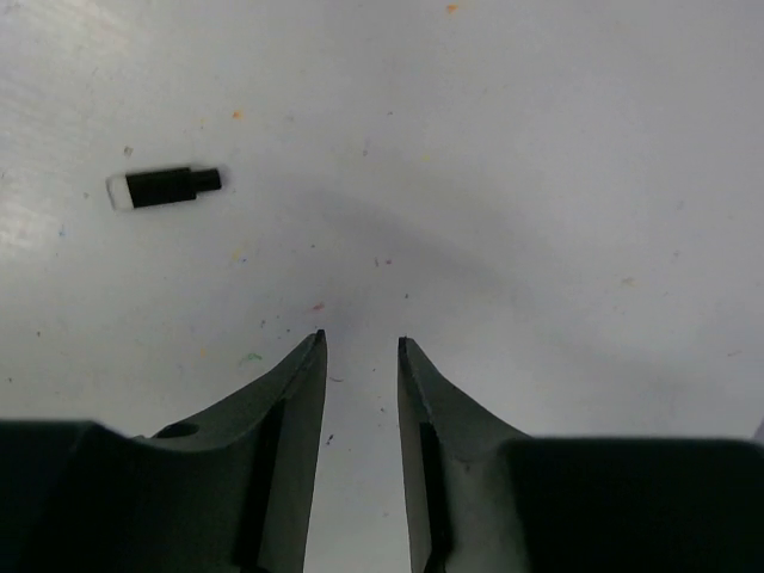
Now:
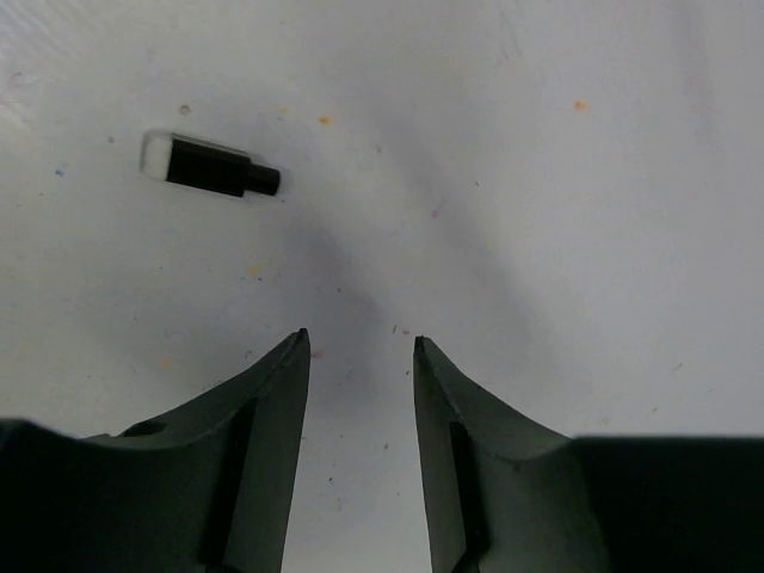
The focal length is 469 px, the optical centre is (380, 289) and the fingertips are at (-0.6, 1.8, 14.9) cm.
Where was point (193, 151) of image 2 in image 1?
[143, 178]
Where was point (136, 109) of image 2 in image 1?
[93, 165]
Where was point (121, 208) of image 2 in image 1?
[113, 242]
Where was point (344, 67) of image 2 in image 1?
[233, 68]
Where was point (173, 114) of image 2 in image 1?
[121, 157]
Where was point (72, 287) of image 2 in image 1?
[107, 315]
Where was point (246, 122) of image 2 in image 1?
[176, 141]
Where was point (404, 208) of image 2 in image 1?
[335, 158]
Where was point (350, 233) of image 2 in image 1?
[298, 195]
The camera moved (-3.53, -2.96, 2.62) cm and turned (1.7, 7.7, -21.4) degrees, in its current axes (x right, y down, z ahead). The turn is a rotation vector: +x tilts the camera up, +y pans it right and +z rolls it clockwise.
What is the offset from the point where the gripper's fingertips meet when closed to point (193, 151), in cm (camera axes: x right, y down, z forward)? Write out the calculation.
In image 1: (143, 178)
Lens distortion: small
Without the rotation = (143, 178) rotated by (-1.7, -7.7, 21.4) degrees = (122, 89)
Parallax in x = 122 - 193 = -71 px
Pixels from centre = 122 - 380 = -258 px
Depth = (focal length · move right - pixels from centre · move ahead) / parallax = (469 · (-3.53) - (-258) · 2.62) / (-71) = (-1655.57 - (-675.96)) / (-71) = -979.61 / (-71) = 13.8 cm
Right of the camera = (x - centre x) · depth / focal length = (193 - 380) · 13.8 / 469 = -5.5 cm
Down from the camera = (y - centre y) · depth / focal length = (151 - 289) · 13.8 / 469 = -4.1 cm
Offset = (right, down, depth) - fingertips = (-5.5, -4.1, 13.8) - (-0.6, 1.8, 14.9) = (-4.9, -5.9, -1.1) cm
Between the fingers? no
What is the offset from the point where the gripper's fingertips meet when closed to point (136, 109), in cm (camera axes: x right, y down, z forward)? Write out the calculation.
In image 1: (93, 165)
Lens distortion: small
Without the rotation = (93, 165) rotated by (-1.7, -7.7, 21.4) degrees = (74, 54)
Parallax in x = 74 - 136 = -62 px
Pixels from centre = 74 - 380 = -306 px
Depth = (focal length · move right - pixels from centre · move ahead) / parallax = (469 · (-3.53) - (-306) · 2.62) / (-62) = (-1655.57 - (-801.72)) / (-62) = -853.85 / (-62) = 13.8 cm
Right of the camera ≈ -7.3 cm
Down from the camera ≈ -5.4 cm
Offset = (right, down, depth) - fingertips = (-7.3, -5.4, 13.8) - (-0.6, 1.8, 14.9) = (-6.7, -7.2, -1.1) cm
Between the fingers? no
